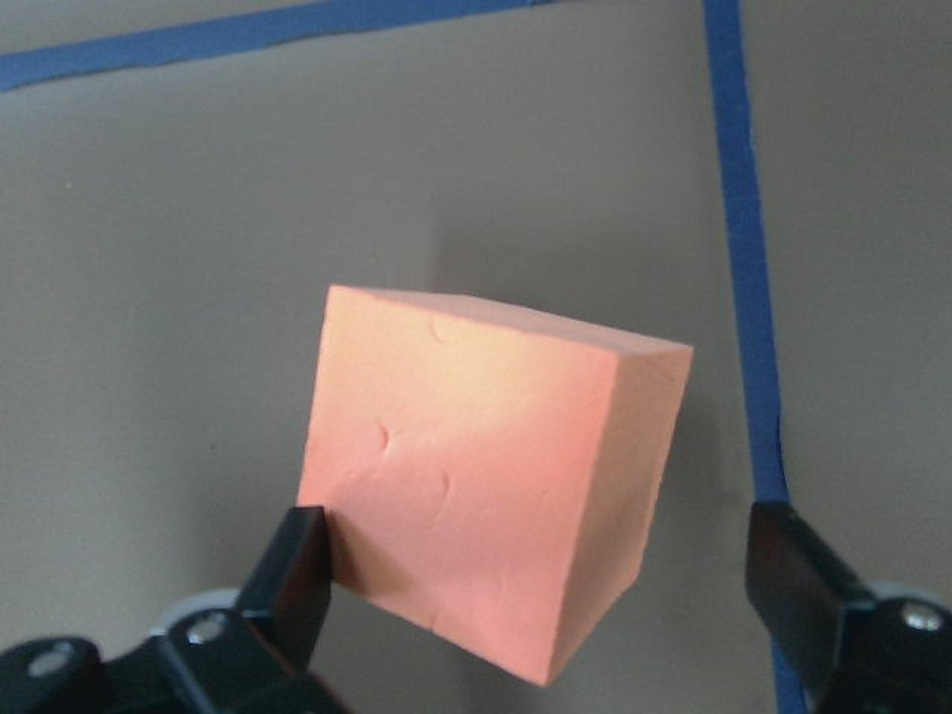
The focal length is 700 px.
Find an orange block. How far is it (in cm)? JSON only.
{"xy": [491, 497], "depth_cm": 12.8}
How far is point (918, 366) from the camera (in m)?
0.193
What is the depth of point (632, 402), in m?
0.130
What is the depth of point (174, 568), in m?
0.203
